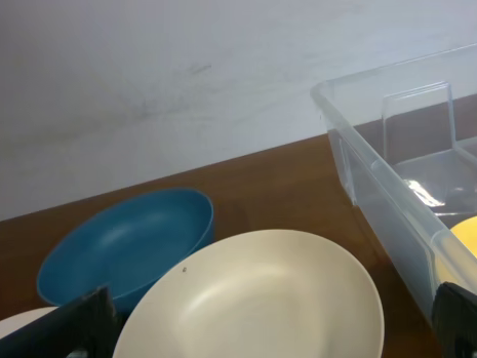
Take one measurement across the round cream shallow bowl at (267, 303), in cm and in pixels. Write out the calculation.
Actual size ≈ 19.5 cm
Edges: (142, 299), (379, 299)
Size in the image = 379 − 142 = 237 px
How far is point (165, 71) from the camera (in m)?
0.535
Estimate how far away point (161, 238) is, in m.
0.448
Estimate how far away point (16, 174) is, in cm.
57.8
